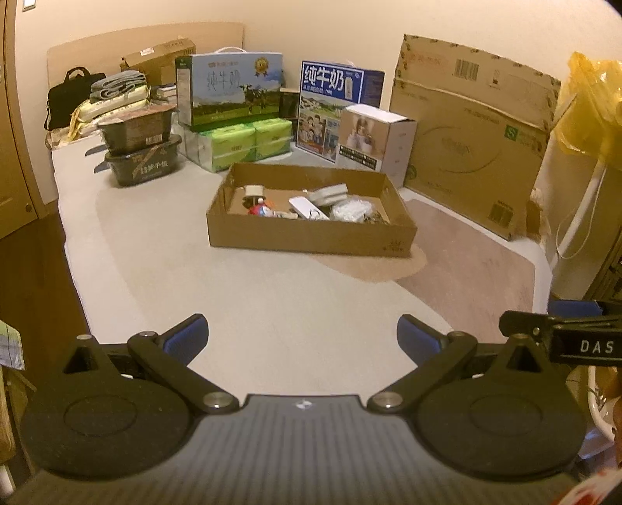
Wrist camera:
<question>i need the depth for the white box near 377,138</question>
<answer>56.7cm.</answer>
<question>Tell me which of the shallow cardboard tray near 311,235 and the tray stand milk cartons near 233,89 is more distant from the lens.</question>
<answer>The tray stand milk cartons.</answer>
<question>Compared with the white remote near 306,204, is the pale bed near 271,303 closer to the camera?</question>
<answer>Yes.</answer>
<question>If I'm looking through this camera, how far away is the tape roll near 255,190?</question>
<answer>52.7cm.</answer>
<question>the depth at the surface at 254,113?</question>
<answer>72.6cm.</answer>
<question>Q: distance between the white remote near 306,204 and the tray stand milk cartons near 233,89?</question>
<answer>37.9cm.</answer>
